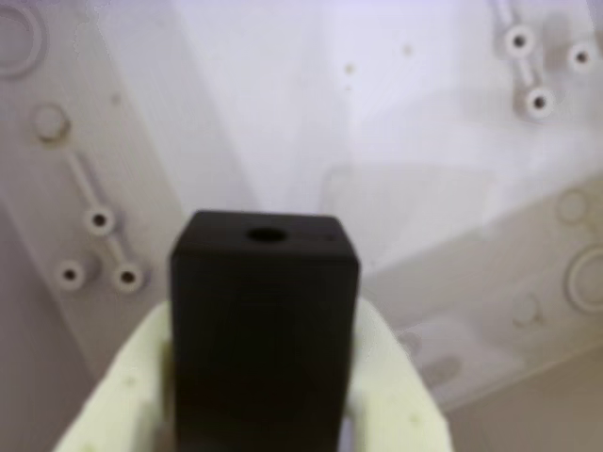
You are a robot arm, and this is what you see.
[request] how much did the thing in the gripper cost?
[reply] can't tell from a photo
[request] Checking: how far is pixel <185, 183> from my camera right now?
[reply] 0.151 m.
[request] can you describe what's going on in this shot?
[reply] a gripper with pale fingers is at the bottom of the view, with a dark rectangular block between them that has a hole in its top face. behind it is a whitish plastic surface with small raised posts with holes and some round marks, like the inside of an enclosure or tray.
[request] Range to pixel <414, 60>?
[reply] 0.147 m.
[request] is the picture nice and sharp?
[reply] no, it's a bit blurry
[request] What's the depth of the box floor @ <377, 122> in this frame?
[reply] 0.149 m.
